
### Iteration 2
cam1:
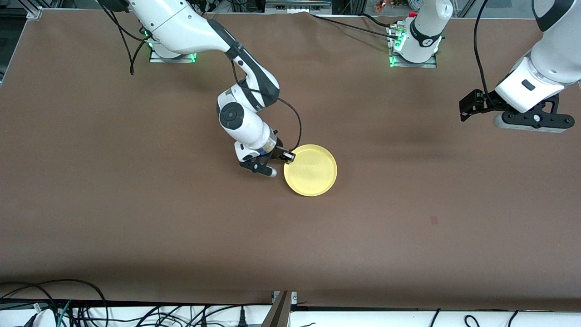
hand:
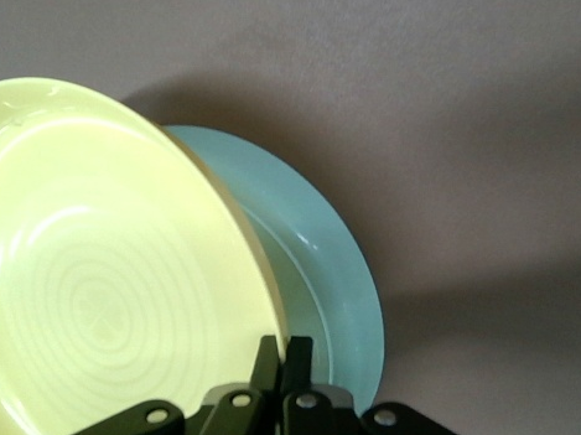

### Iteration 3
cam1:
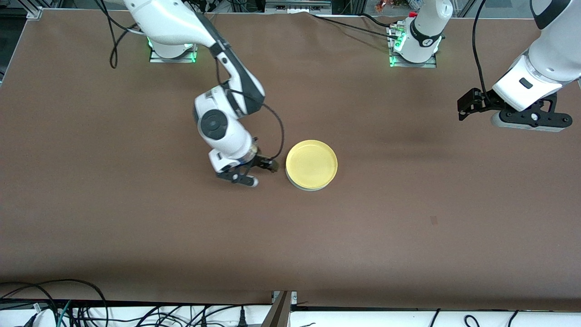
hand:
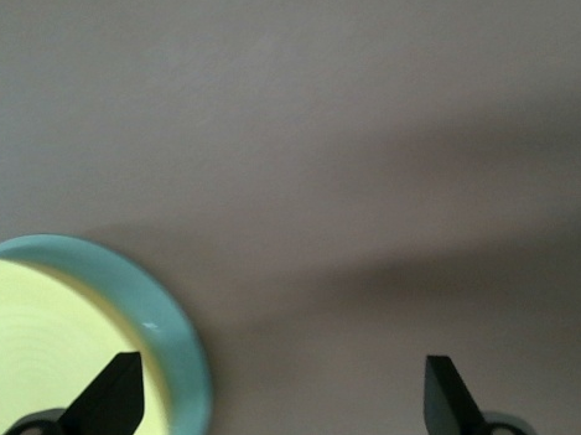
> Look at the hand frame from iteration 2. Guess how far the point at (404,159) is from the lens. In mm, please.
176
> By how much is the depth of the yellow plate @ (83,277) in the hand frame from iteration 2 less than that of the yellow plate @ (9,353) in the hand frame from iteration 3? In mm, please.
86
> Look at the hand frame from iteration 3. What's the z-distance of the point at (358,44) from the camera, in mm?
224
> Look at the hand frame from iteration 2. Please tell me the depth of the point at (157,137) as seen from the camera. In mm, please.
152
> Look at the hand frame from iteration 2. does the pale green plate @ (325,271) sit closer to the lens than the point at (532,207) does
No.
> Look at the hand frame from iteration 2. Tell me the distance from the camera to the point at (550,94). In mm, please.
151
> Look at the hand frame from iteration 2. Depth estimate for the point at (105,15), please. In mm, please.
211
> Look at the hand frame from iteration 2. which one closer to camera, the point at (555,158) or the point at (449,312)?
point at (555,158)
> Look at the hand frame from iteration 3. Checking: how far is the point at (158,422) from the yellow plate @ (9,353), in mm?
98
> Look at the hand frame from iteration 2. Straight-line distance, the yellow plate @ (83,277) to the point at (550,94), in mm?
184
